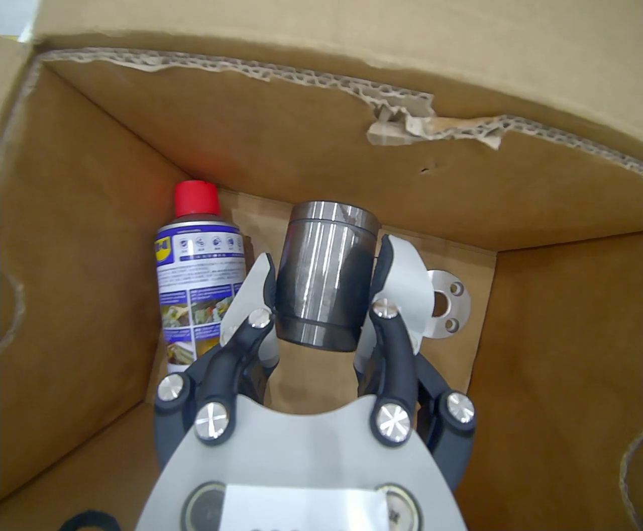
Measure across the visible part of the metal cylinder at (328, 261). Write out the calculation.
Physical span: about 6.2 cm
Edges: (312, 346), (340, 203)
Span in pixels = sqrt((340 - 312)^2 + (346 - 203)^2) = 146 px
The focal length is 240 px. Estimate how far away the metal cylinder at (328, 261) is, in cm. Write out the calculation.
Distance from the camera = focal length * physical span / span in pixels = 240 * 6.2 / 146 = 10.2 cm
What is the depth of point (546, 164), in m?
0.078
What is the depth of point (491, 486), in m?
0.151
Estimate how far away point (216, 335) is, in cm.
16.4
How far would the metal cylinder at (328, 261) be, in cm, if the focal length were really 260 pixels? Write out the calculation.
Distance from the camera = focal length * physical span / span in pixels = 260 * 6.2 / 146 = 11.0 cm
